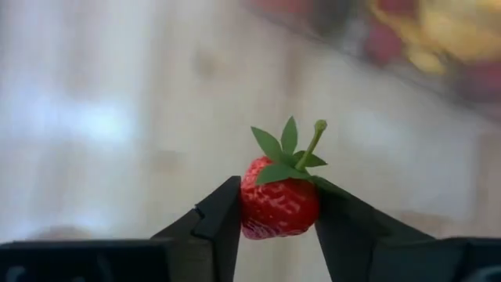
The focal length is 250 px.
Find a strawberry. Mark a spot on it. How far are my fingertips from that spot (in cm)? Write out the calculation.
Where the fingertips would meet: at (276, 188), depth ~ 11.0 cm
Strawberry: at (280, 203), depth ~ 8.6 cm
Ahead = object depth - fingertip depth = 8.6 - 11.0 = -2.4 cm
Right of the fingertips ~ -0.1 cm
Down from the fingertips ~ 0.1 cm
Total distance = sqrt(ahead**2 + right**2 + down**2) = sqrt((-2.4)**2 + (-0.1)**2 + 0.1**2) = 2.4 cm
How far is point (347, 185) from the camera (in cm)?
15.2
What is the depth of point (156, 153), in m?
0.19
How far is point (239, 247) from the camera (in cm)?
16.7
